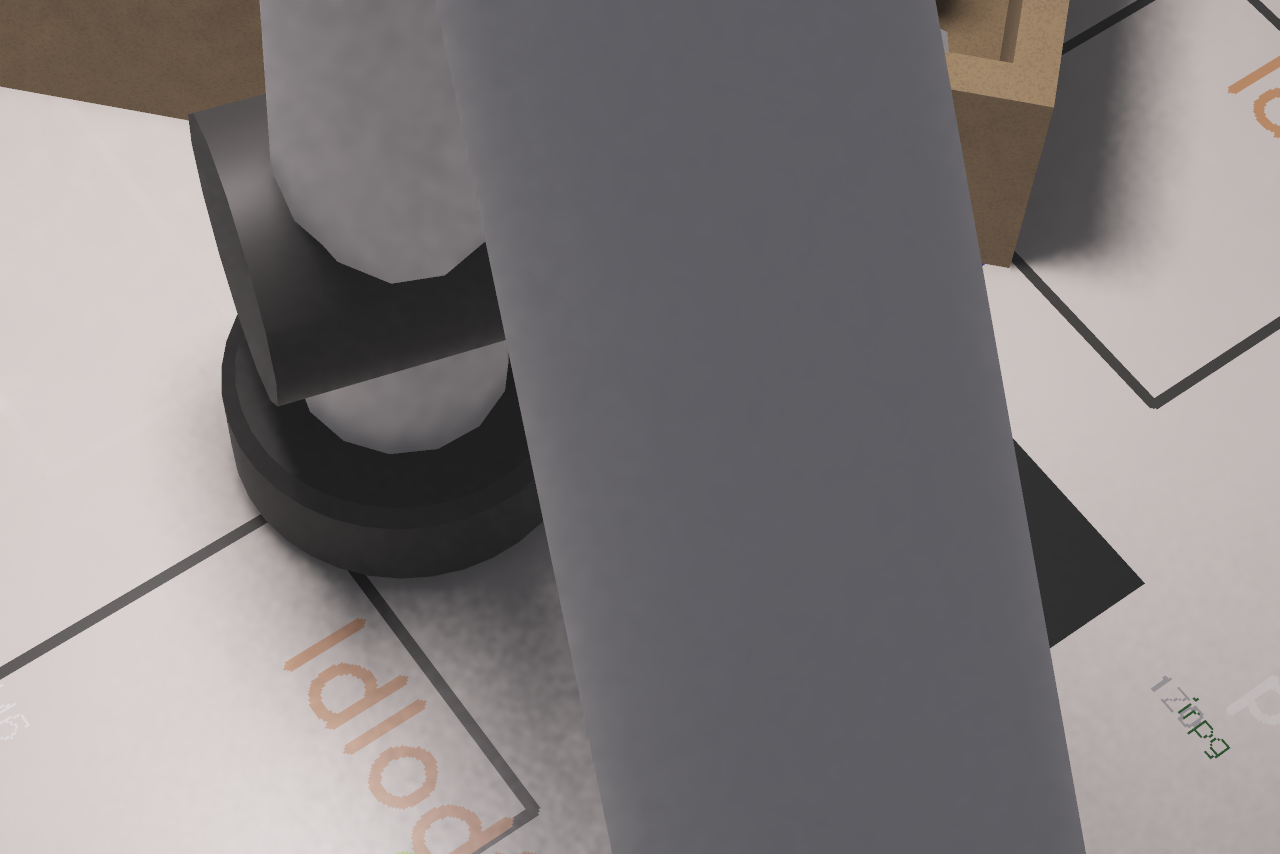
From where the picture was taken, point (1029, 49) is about 700 millimetres away.
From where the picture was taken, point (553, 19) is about 278 millimetres away.
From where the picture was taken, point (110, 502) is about 705 millimetres away.
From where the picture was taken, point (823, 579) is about 284 millimetres away.
